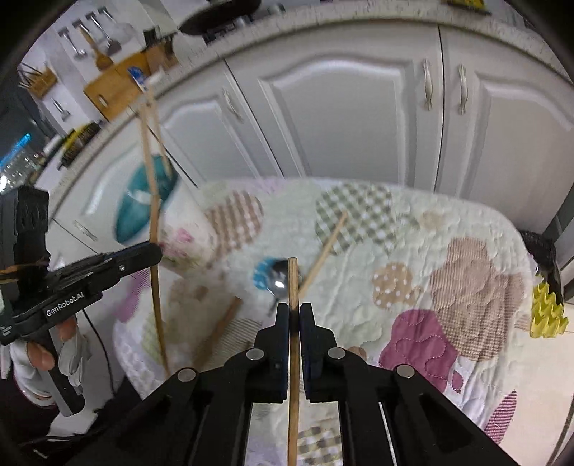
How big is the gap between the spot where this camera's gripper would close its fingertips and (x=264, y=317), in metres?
0.11

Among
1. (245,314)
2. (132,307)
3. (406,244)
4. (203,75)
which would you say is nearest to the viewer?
(406,244)

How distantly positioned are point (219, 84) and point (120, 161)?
0.44 metres

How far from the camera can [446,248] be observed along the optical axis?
192 millimetres

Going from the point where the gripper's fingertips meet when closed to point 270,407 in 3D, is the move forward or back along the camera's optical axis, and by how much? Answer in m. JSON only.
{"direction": "forward", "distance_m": 0.045}

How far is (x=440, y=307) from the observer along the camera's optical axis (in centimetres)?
16.9

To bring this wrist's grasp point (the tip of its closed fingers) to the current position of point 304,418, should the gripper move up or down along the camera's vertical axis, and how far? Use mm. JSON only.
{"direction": "down", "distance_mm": 113}

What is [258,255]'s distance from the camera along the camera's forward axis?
273 mm

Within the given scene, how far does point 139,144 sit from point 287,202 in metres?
0.69

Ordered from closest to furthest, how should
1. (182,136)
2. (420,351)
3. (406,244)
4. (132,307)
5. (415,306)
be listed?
(420,351) → (415,306) → (406,244) → (132,307) → (182,136)

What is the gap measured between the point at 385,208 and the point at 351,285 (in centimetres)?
10.5

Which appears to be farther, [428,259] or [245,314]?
[245,314]

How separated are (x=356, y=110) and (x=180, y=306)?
48.6cm

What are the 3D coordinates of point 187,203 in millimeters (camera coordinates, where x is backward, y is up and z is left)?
(-240, 62, 122)

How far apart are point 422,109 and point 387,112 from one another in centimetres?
7.6

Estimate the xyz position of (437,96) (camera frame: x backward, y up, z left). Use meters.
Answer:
(-0.261, 0.296, -0.278)

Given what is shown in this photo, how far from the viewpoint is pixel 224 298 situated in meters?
0.26

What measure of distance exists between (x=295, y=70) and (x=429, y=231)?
1.302 ft

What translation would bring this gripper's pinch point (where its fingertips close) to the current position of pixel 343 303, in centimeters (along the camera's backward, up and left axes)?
(-7.9, -1.1, -5.1)

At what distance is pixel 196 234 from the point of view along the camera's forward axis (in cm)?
26.1

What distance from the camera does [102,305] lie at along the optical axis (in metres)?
0.55

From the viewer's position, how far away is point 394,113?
34.5 centimetres

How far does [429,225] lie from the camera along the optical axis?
211mm

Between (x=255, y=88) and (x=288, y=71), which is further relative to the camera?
(x=255, y=88)

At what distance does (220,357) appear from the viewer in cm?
21.8

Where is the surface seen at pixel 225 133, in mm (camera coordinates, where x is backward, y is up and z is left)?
(-559, 353, 187)

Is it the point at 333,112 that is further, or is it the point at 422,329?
the point at 333,112
